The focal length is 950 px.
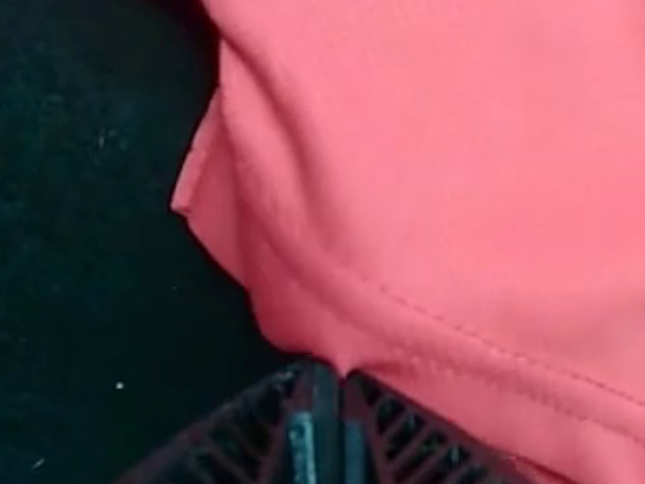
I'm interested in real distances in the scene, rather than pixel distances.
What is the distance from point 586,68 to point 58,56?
3.24 inches

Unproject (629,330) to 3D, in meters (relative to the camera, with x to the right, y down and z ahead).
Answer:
(0.048, 0.014, 0.147)

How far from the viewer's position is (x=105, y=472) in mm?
182

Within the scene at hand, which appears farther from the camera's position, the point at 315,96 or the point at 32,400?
the point at 32,400

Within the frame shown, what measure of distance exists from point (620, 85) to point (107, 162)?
3.27 inches

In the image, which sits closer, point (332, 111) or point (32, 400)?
point (332, 111)

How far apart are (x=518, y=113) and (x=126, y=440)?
3.69 inches

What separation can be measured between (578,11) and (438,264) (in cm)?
4.2

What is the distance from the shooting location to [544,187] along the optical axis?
5.64 inches

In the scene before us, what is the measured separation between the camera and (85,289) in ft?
0.555

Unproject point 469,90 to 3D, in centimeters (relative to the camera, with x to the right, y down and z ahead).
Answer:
(2.2, -2.2, 14.0)

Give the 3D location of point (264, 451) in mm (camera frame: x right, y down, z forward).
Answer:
(-7, 25, 117)

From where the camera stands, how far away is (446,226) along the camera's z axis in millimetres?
142

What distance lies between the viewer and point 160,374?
0.174 meters

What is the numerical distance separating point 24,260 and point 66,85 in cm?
3.1

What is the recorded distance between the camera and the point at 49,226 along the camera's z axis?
0.165 meters

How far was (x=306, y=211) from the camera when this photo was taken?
0.143 meters

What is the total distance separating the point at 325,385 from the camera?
0.131m

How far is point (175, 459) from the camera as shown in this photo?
0.111m

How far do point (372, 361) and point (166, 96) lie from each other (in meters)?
0.054
